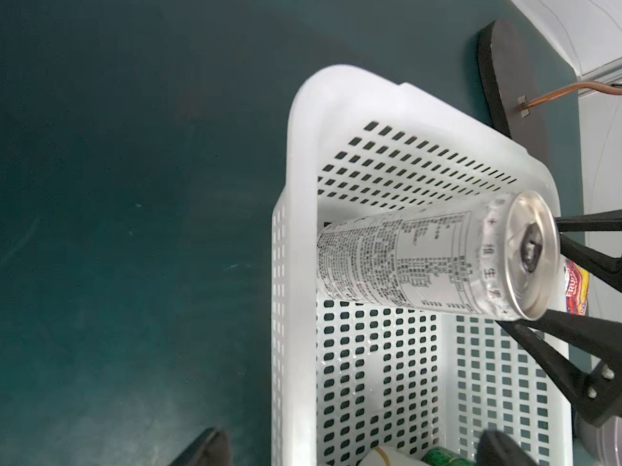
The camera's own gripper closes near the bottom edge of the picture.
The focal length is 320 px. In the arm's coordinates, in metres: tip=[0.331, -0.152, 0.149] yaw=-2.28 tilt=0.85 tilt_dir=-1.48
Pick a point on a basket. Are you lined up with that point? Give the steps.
Basket: at (402, 378)
Going straight down, the gripper lands at: (307, 423)
Gap right in the image ~ 0.158 m
Gap up in the image ~ -0.023 m, ignoring height (the point only appears above the landing spot because of the viewpoint)
Image right, in the arm's axes = (cos(yaw), sin(yaw)) = (cos(-2.28), sin(-2.28)) = (-0.651, -0.759)
Image up, in the arm's axes = (-sin(yaw), cos(yaw)) = (0.759, -0.651)
Move = gap right * image right + gap up * image up = 0.158 * (-0.651, -0.759) + (-0.023) * (0.759, -0.651) = (-0.120, -0.105) m
Target = tip + move = (0.331, -0.152) + (-0.120, -0.105) = (0.211, -0.257) m
Length of the move = sqrt((-0.120)**2 + (-0.105)**2) = 0.159 m
Lined up (within 0.02 m)? 0.159 >= 0.02, so no
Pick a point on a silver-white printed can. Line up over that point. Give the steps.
Silver-white printed can: at (466, 255)
Going straight down, the gripper lands at: (307, 423)
Gap right in the image ~ 0.059 m
Gap up in the image ~ 0.060 m
Image right, in the arm's axes = (cos(yaw), sin(yaw)) = (cos(-2.28), sin(-2.28)) = (-0.651, -0.759)
Image up, in the arm's axes = (-sin(yaw), cos(yaw)) = (0.759, -0.651)
Move = gap right * image right + gap up * image up = 0.059 * (-0.651, -0.759) + 0.060 * (0.759, -0.651) = (0.007, -0.084) m
Target = tip + move = (0.331, -0.152) + (0.007, -0.084) = (0.338, -0.236) m
Length of the move = sqrt(0.007**2 + (-0.084)**2) = 0.084 m
Lined up to begin with (within 0.02 m)? 0.084 >= 0.02, so no
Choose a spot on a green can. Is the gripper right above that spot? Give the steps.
Green can: at (441, 458)
Going straight down, the gripper lands at: (307, 423)
Gap right in the image ~ 0.182 m
Gap up in the image ~ -0.086 m
Image right, in the arm's axes = (cos(yaw), sin(yaw)) = (cos(-2.28), sin(-2.28)) = (-0.651, -0.759)
Image up, in the arm's axes = (-sin(yaw), cos(yaw)) = (0.759, -0.651)
Move = gap right * image right + gap up * image up = 0.182 * (-0.651, -0.759) + (-0.086) * (0.759, -0.651) = (-0.184, -0.082) m
Target = tip + move = (0.331, -0.152) + (-0.184, -0.082) = (0.147, -0.234) m
Length of the move = sqrt((-0.184)**2 + (-0.082)**2) = 0.201 m
Lined up (within 0.02 m)? 0.201 >= 0.02, so no
